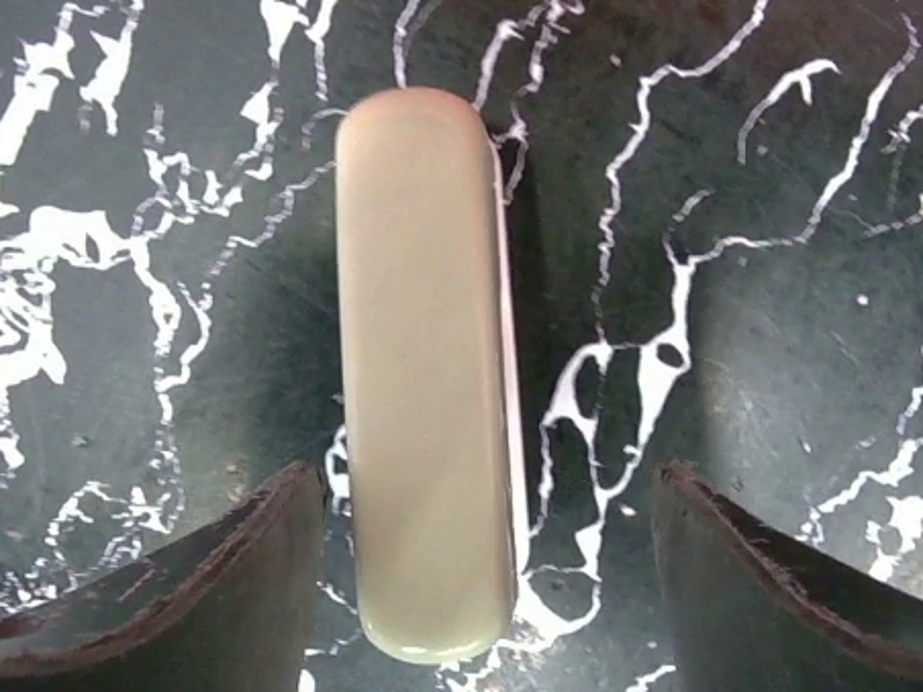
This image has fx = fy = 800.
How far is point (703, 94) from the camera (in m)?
0.174
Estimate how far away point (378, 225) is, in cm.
14.2
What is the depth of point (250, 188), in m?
0.186
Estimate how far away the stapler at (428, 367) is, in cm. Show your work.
Real span ≈ 10.3 cm
Edge pixels: (409, 87), (449, 662)
Span in pixels = √((449 - 409)² + (662 - 87)²) = 576 px
Depth = focal length × real span / span in pixels = 800 × 10.3 / 576 = 14.3 cm
